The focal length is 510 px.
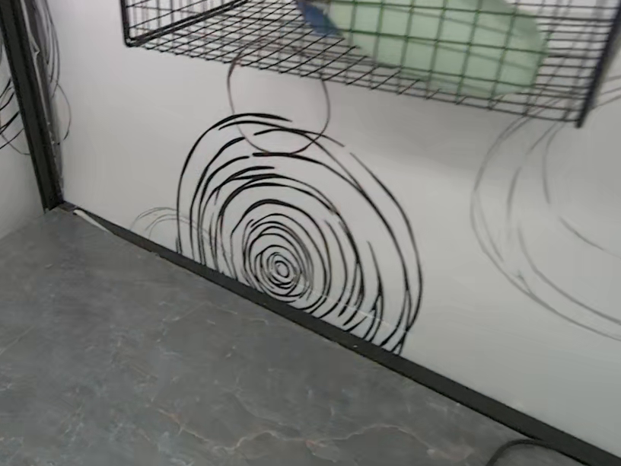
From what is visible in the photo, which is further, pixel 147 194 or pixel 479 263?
pixel 147 194

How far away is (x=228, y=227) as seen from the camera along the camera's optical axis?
648 millimetres

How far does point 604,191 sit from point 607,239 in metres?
0.04

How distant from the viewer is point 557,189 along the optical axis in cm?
46.2

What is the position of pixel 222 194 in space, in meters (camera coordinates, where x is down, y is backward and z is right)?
(-0.044, -0.633, -0.110)

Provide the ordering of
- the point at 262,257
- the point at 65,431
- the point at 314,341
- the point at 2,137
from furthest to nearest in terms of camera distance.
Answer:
the point at 2,137 > the point at 262,257 > the point at 314,341 > the point at 65,431

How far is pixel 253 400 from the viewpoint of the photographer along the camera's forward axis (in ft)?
1.61

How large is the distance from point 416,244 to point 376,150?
3.62 inches

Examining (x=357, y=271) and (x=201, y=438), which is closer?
(x=201, y=438)

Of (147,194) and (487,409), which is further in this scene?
(147,194)

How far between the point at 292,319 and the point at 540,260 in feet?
0.78

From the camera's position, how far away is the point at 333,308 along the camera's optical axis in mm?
614

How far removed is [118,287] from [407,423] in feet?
1.11

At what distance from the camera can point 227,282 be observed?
658 millimetres

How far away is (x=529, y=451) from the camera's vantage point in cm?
48.9

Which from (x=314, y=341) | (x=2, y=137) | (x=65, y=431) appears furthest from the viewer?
(x=2, y=137)

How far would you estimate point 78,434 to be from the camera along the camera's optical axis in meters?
0.43

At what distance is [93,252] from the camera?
2.150ft

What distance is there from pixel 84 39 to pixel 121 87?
0.09 metres

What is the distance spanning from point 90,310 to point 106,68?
0.31 meters

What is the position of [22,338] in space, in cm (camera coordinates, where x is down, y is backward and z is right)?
(11.4, -51.4, -32.0)

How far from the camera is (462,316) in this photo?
544 mm

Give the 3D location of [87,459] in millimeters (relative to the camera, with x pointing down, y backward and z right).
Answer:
(187, -414, -191)
